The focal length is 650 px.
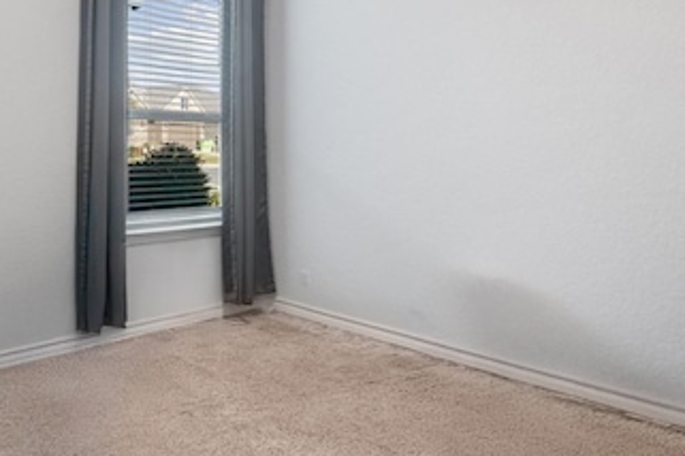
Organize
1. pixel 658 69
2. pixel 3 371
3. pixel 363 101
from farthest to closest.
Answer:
pixel 363 101, pixel 3 371, pixel 658 69

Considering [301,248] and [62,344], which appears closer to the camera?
[62,344]

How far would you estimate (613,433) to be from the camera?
2.76 m

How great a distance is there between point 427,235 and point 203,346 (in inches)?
55.3

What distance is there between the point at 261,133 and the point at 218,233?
0.74 meters

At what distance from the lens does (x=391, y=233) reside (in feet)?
12.6

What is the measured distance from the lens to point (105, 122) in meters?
3.47

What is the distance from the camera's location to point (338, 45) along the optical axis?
3969 mm

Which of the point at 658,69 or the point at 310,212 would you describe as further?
the point at 310,212

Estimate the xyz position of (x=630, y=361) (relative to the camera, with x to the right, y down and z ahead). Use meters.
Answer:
(1.21, 0.55, 2.97)

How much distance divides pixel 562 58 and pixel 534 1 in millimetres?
318

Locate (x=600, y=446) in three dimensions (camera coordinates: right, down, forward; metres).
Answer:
(0.95, 0.80, 2.64)

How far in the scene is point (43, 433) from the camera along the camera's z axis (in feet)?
8.46

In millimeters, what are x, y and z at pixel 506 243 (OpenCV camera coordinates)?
(796, 65, 3327)

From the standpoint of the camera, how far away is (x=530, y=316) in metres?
3.28

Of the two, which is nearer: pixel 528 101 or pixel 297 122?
pixel 528 101

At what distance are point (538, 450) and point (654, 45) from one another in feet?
5.49

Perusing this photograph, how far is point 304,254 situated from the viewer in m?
4.36

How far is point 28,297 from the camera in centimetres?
340

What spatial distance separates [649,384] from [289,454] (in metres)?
1.54

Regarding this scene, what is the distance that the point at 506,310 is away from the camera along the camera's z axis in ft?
11.0

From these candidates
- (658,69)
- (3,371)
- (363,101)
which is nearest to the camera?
(658,69)

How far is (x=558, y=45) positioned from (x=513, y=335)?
4.61 ft
